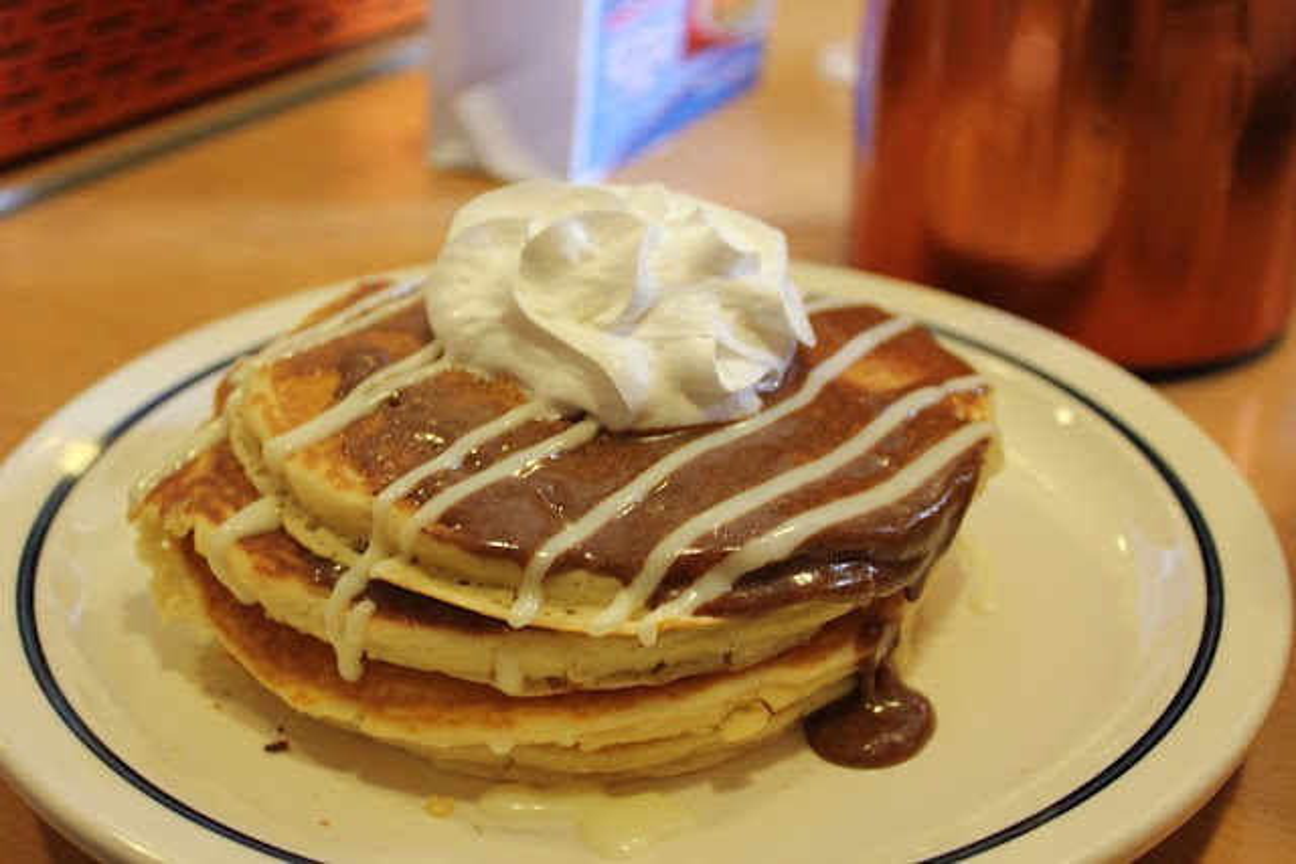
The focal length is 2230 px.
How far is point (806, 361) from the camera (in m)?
0.409
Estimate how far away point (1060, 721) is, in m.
0.380
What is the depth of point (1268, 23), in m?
0.468
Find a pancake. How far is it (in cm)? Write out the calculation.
Position in the image: (568, 529)
Edge pixels: (142, 541), (962, 516)
Apparent size = √((962 - 142)² + (541 - 516)²) = 820 px
Real size ≈ 13.5 cm
Distance = focal length × real size / apparent size = 2230 × 13.5 / 820 = 36.7 cm
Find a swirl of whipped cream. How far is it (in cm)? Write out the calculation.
Position in the image: (618, 302)
Edge pixels: (432, 270), (813, 334)
Apparent size = √((813 - 432)² + (334 - 270)²) = 386 px
Real size ≈ 6.8 cm
Distance = focal length × real size / apparent size = 2230 × 6.8 / 386 = 39.3 cm
